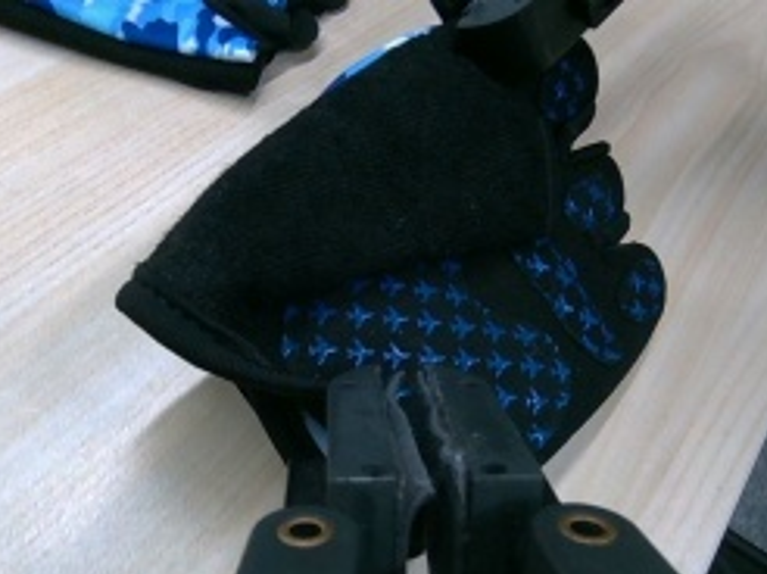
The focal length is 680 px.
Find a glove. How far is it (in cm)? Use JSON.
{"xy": [397, 241], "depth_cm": 10.8}
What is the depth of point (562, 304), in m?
0.126
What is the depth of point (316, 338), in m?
0.104
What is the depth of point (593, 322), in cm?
12.8
